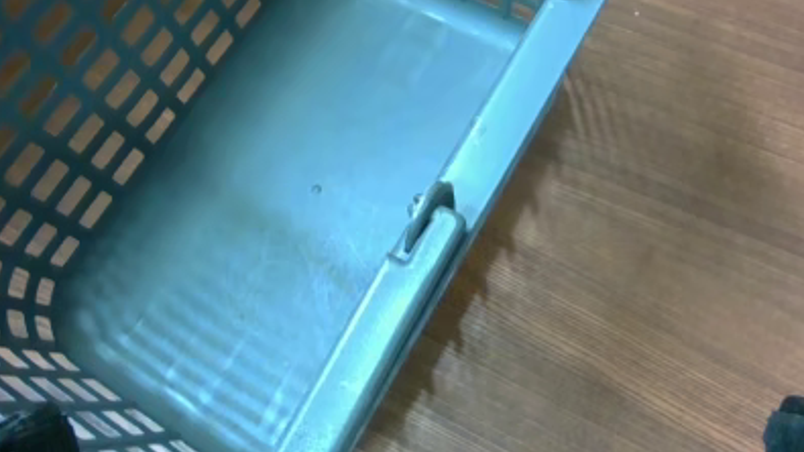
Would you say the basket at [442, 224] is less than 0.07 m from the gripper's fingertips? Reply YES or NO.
NO.
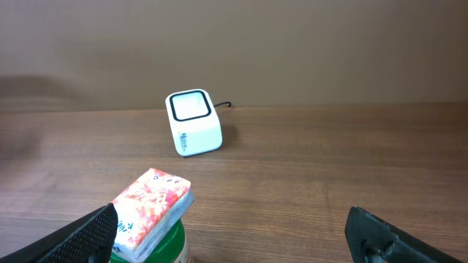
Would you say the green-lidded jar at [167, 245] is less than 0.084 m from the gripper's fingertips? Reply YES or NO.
NO.
